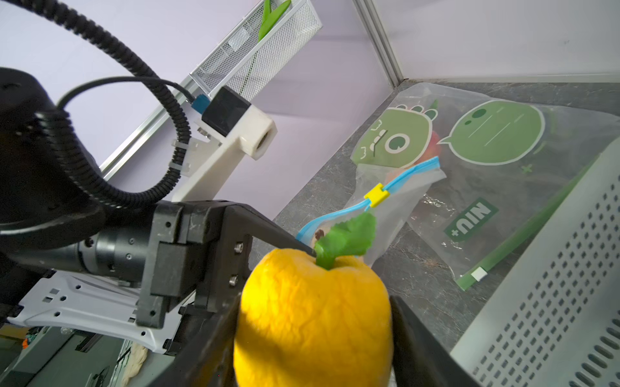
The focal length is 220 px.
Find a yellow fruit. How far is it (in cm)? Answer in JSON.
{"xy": [313, 337], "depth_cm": 7.4}
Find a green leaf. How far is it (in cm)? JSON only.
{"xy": [274, 16], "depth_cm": 45.3}
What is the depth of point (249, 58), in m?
0.403
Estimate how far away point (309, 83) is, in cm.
63.2
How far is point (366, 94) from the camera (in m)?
0.706
